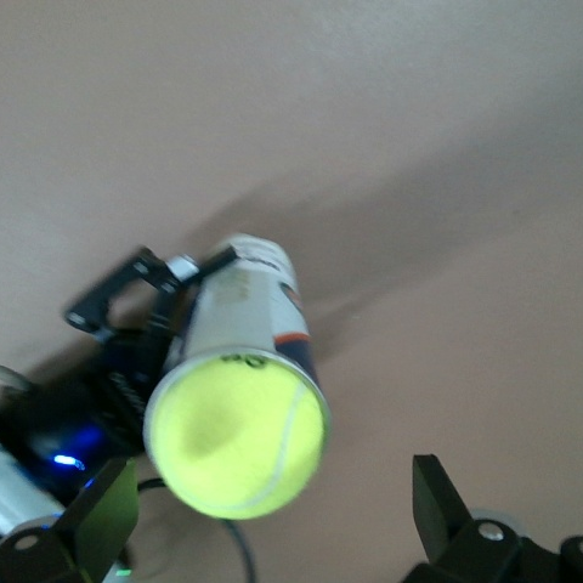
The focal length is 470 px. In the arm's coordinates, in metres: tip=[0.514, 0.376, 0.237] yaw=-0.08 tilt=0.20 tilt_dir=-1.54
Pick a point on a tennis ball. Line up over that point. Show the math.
Tennis ball: pixel (237, 422)
Where the gripper would land: (276, 431)
Gap right in the picture ≈ -0.015 m
Gap up in the picture ≈ 0.004 m
Picture right, in the arm's axes = (cos(yaw), sin(yaw)) = (cos(-0.08), sin(-0.08)) = (0.997, -0.080)
Picture up, in the arm's axes = (-sin(yaw), cos(yaw)) = (0.080, 0.997)
Move = gap right × picture right + gap up × picture up = -0.015 × (0.997, -0.080) + 0.004 × (0.080, 0.997) = (-0.015, 0.005) m
Target = tip + move = (0.514, 0.376) + (-0.015, 0.005) = (0.499, 0.381) m
Length of the move = √((-0.015)² + 0.005²) = 0.016 m
Already lined up (within 0.02 m)? 0.016 < 0.02, so yes
